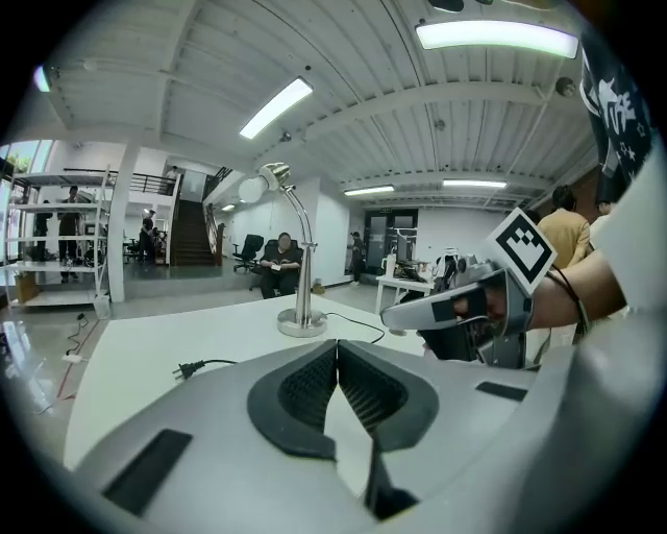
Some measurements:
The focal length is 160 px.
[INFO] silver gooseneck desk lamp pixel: (301, 312)
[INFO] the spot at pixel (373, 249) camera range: 4.93 meters
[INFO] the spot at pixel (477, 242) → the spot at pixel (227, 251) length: 7.50 meters
